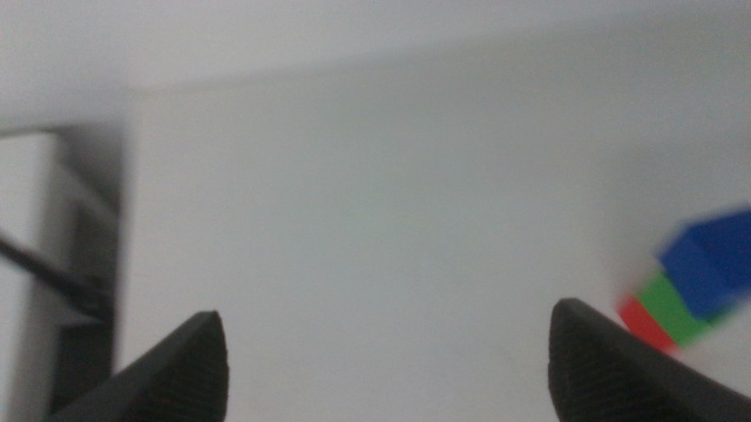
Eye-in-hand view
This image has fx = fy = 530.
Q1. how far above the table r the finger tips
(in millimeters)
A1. 356 millimetres

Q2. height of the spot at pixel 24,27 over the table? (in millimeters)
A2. 123 millimetres

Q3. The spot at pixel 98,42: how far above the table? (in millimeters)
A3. 92 millimetres

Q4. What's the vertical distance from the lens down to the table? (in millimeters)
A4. 475 millimetres

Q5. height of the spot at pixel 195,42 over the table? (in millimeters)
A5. 75 millimetres

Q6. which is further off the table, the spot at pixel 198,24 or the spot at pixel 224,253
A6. The spot at pixel 198,24

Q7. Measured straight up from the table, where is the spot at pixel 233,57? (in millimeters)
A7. 47 millimetres

